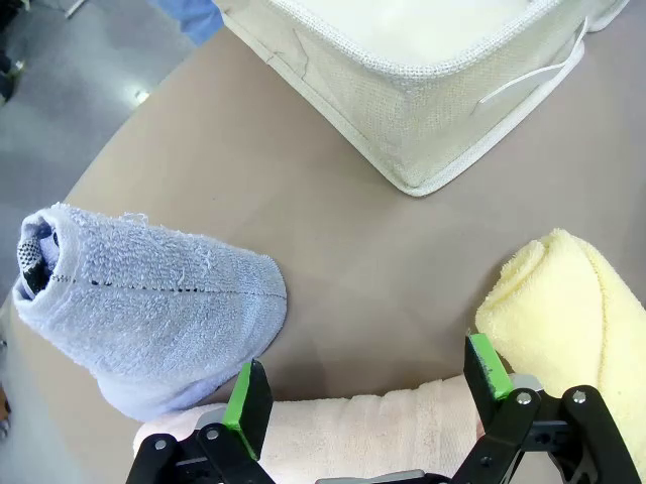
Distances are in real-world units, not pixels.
dist point (532, 298) to point (560, 20):
13.9 cm
farther target (point (532, 298), point (463, 165)):
Point (463, 165)
depth of point (400, 187):
24.1 cm
depth at point (407, 239):
24.2 cm
farther object (point (237, 57) | point (311, 350)):
Point (237, 57)
point (560, 20) observed depth:
12.3 cm
